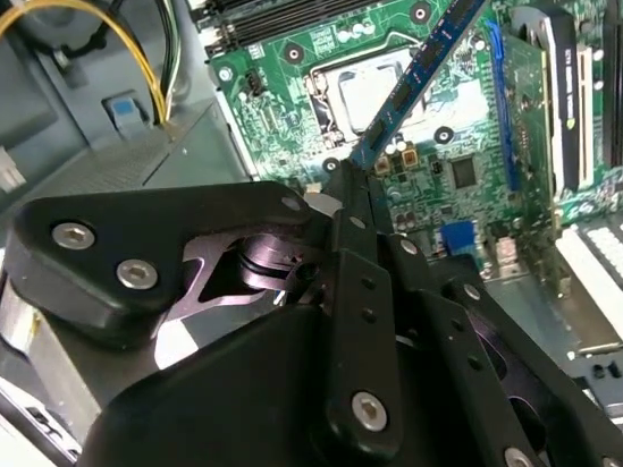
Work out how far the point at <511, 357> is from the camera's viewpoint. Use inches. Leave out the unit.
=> 4.1
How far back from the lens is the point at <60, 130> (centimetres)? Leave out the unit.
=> 28.6
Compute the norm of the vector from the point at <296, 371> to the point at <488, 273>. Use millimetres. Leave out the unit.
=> 255
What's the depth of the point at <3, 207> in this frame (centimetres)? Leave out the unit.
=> 22.2
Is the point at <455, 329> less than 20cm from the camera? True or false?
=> True
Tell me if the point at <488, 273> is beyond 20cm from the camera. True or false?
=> True
